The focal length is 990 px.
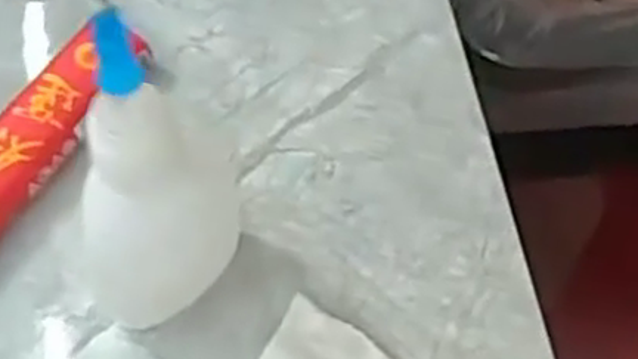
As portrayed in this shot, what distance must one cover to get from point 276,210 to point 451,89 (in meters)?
0.05

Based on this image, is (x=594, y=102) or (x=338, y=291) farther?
(x=594, y=102)

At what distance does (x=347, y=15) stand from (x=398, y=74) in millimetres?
21

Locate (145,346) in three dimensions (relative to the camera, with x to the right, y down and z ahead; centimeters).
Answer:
(-3.7, 3.6, 20.7)

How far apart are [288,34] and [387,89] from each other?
2.9 centimetres

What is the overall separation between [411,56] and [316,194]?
0.04 meters

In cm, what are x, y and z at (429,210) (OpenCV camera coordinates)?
(2.5, 0.7, 22.7)

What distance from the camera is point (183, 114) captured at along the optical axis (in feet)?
0.78

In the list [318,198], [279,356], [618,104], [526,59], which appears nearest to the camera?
[279,356]

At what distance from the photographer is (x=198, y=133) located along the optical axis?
23.4 cm

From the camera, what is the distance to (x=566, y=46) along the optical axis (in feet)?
1.35

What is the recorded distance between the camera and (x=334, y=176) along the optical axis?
0.23 meters

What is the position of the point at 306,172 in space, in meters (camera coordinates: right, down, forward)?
(-0.003, -0.002, 0.230)

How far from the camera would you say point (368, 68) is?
245 millimetres

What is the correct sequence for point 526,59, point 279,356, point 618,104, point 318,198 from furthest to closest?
point 618,104 > point 526,59 > point 318,198 > point 279,356

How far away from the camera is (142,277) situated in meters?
0.21

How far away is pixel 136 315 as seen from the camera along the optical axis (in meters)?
0.21

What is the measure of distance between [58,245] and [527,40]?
9.88 inches

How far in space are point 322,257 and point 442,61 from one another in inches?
2.40

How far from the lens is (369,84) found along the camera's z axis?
0.24 m

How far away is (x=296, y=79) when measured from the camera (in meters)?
0.24

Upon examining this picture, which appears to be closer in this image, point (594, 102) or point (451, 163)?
point (451, 163)
